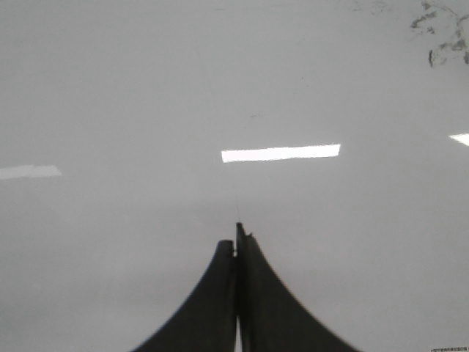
From the fingertips, the distance to the bare board at <147, 88> comes to 9.9 in.
